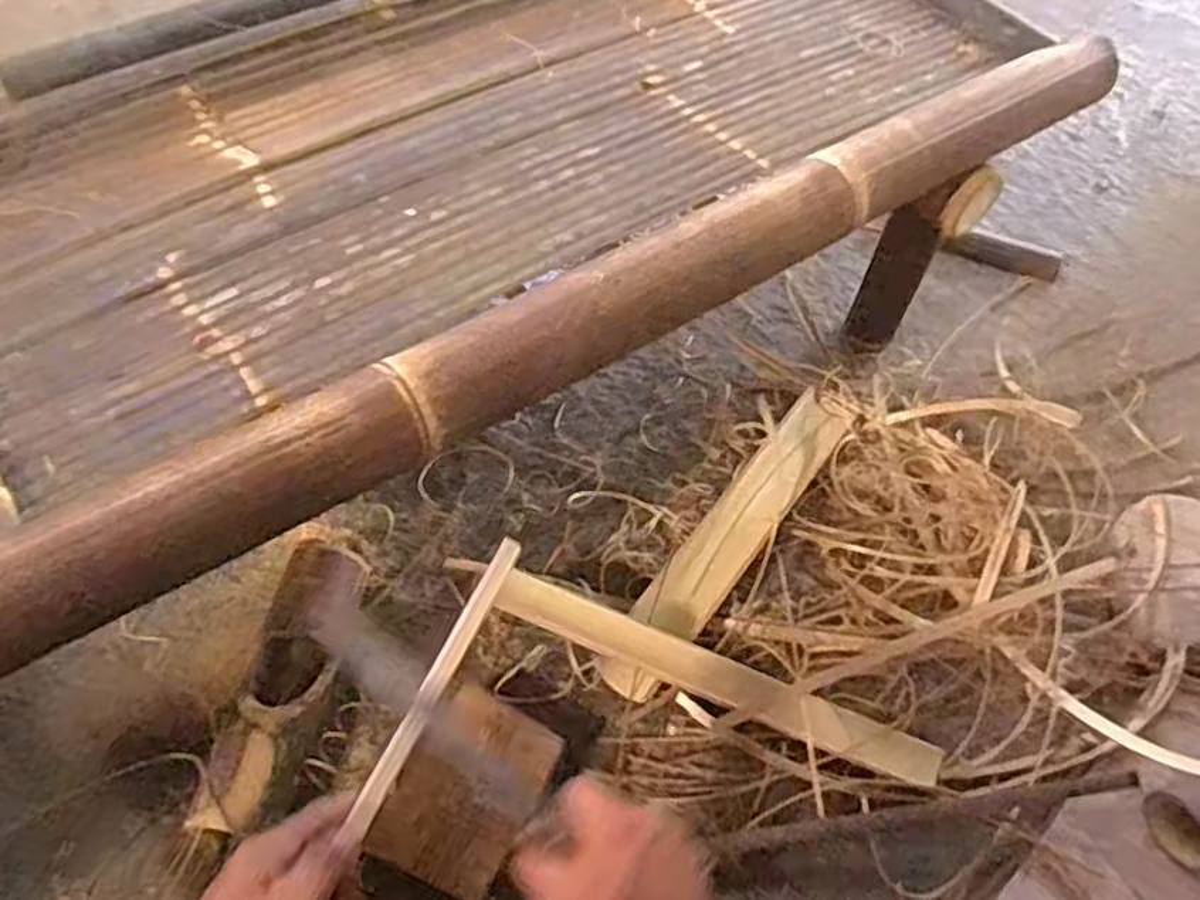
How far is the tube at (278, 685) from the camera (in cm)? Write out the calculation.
Edges: (345, 542), (220, 836)
Real size ~ 31.1 cm
Size in the image = sqrt((345 - 220)**2 + (836 - 542)**2) = 319 px
Focal length ~ 870 px
Depth = focal length * real size / size in the image = 870 * 31.1 / 319 = 84.8 cm
